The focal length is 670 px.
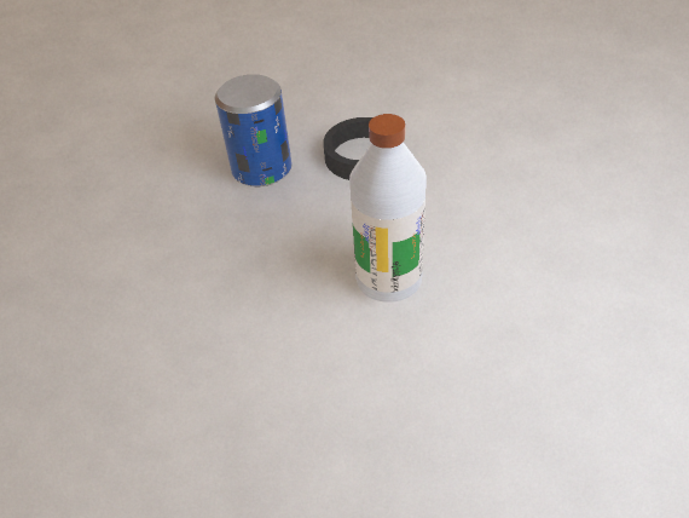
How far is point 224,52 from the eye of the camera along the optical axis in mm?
1024

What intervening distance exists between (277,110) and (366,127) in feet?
0.472

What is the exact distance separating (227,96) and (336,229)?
0.188 meters

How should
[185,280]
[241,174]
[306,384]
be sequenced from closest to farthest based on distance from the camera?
[306,384]
[185,280]
[241,174]

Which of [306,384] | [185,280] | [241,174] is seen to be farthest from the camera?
[241,174]

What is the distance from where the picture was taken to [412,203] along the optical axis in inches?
22.96

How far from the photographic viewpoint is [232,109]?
0.725 m

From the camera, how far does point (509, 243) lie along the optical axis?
28.09 inches

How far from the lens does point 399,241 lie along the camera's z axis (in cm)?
60.8

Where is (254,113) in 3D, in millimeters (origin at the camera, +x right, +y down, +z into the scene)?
(-96, -156, 724)

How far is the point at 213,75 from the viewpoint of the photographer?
0.980m

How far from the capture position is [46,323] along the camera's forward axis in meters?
0.674

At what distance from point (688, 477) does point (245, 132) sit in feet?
1.745

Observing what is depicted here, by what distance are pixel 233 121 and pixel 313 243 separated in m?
0.158

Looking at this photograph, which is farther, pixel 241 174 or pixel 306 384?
pixel 241 174

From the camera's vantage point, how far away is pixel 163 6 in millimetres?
1142

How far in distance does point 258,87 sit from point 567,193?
36.5 centimetres

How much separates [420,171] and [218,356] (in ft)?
0.833

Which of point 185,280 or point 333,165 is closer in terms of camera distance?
point 185,280

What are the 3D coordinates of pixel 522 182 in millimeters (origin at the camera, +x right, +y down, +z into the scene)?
(205, -88, 780)

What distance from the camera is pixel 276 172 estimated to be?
2.592ft

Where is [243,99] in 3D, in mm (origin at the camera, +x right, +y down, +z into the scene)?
(-109, -172, 733)
